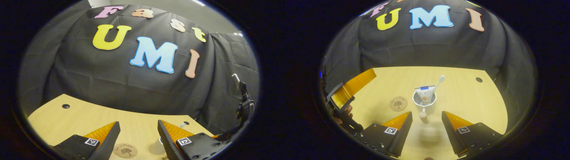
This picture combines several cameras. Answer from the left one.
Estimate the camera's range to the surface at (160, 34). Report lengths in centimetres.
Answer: ~73.5 cm
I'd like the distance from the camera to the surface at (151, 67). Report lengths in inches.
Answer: ~29.1 in
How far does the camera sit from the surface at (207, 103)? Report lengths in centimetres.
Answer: ~77.1 cm
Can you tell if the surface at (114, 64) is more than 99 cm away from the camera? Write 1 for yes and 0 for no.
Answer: 0
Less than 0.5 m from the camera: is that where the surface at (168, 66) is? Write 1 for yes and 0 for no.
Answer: 0
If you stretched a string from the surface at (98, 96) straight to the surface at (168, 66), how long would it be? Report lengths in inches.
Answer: ~30.1 in
